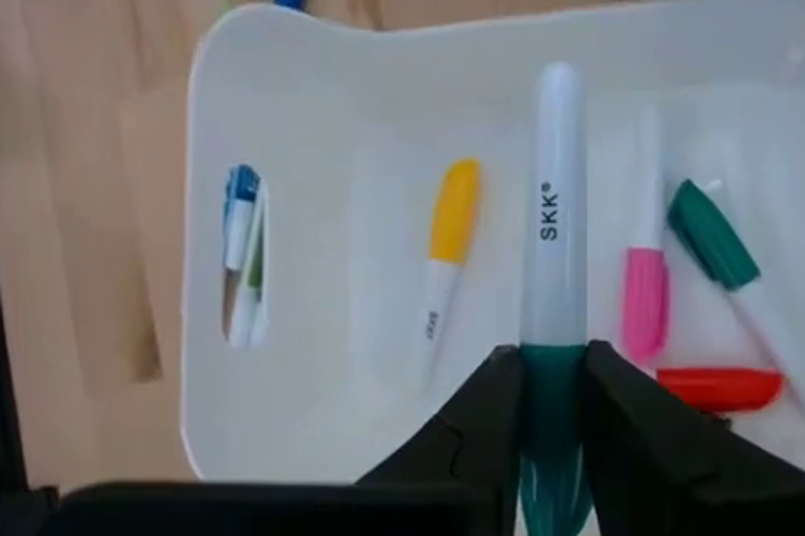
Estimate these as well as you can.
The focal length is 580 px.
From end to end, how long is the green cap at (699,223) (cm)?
3.6cm.

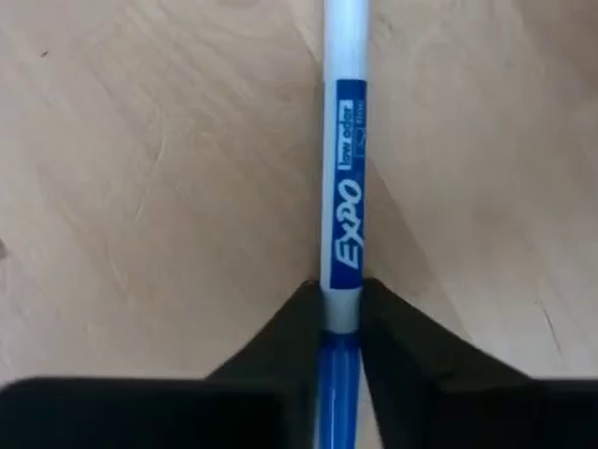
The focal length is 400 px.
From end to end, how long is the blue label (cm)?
4.5cm.

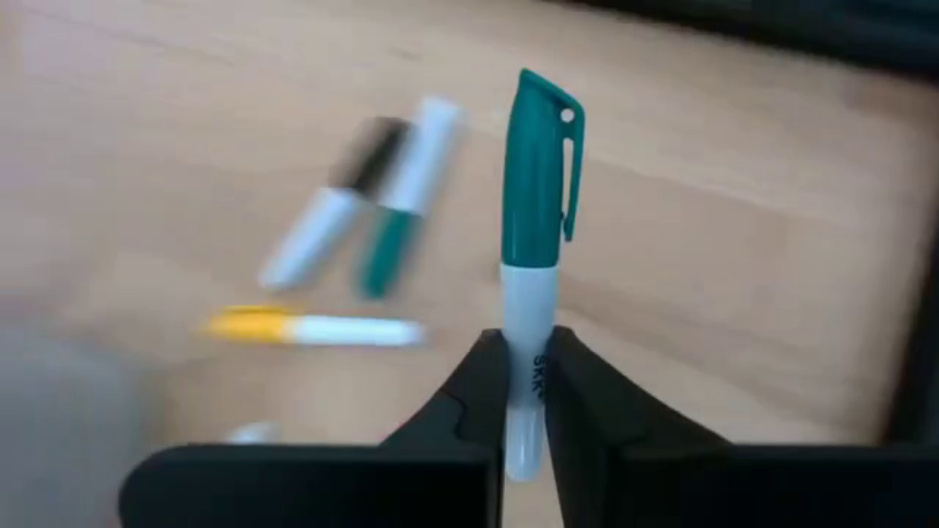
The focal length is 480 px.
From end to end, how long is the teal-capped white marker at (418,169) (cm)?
9.4cm.

